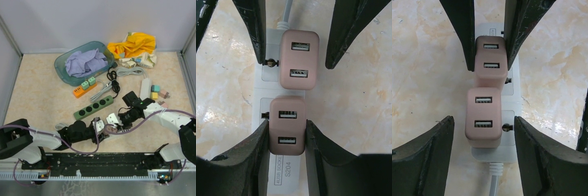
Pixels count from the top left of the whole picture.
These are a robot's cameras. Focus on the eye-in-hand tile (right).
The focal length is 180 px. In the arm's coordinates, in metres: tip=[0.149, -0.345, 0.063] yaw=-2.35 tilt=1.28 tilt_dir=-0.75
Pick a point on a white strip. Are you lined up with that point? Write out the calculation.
White strip: pixel (499, 154)
Going straight down, the gripper lands at: (483, 120)
Error right in the image ≈ 0.013 m
Error up in the image ≈ -0.026 m
Image right, in the arm's axes = (cos(yaw), sin(yaw)) = (cos(-2.35), sin(-2.35)) = (-0.703, -0.711)
Image up, in the arm's axes = (-sin(yaw), cos(yaw)) = (0.711, -0.703)
Move = error right × image right + error up × image up = 0.013 × (-0.703, -0.711) + (-0.026) × (0.711, -0.703) = (-0.028, 0.009) m
Target = tip + move = (0.149, -0.345) + (-0.028, 0.009) = (0.121, -0.336) m
Distance to move = √((-0.028)² + 0.009²) = 0.029 m
Lined up (within 0.02 m)? 0.029 ≥ 0.02, so no
